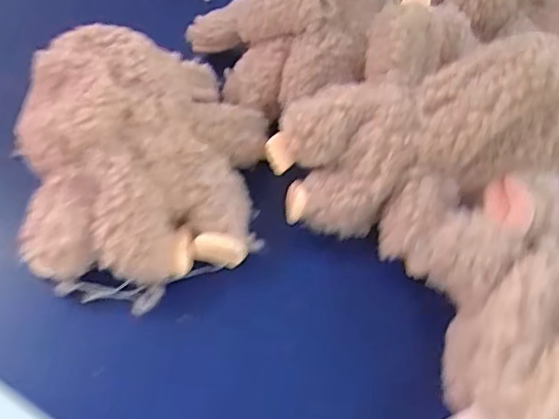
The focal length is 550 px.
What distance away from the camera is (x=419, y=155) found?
0.741ft

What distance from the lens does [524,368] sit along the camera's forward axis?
0.544 feet

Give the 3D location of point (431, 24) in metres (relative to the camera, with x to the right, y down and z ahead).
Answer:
(0.068, -0.083, 0.243)

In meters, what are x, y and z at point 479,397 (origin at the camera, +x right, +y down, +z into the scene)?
(0.063, 0.059, 0.170)

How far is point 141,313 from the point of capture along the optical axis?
234mm

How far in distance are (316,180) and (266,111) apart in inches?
2.36

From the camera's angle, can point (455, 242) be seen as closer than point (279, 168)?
Yes

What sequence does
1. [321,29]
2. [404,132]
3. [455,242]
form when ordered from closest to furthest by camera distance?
1. [455,242]
2. [404,132]
3. [321,29]

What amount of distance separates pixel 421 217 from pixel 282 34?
4.81 inches

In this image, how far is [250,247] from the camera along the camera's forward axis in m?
0.242

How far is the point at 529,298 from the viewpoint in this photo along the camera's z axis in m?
0.181

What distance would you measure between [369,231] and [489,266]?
69mm

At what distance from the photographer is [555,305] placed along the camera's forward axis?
0.587 feet

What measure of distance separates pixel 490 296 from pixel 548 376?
0.034m

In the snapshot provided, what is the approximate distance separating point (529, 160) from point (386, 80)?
6.9cm

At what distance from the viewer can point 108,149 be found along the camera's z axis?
0.735 feet

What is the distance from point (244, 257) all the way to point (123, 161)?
0.211 ft

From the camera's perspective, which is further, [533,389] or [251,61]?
[251,61]

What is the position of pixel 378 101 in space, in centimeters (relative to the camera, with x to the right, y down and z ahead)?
(4.2, -4.6, 23.1)

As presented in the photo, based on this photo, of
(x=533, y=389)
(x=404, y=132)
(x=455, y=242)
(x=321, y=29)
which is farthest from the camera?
(x=321, y=29)

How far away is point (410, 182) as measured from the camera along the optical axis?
0.739ft

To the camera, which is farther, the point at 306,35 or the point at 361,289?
the point at 306,35

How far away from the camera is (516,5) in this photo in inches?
10.94
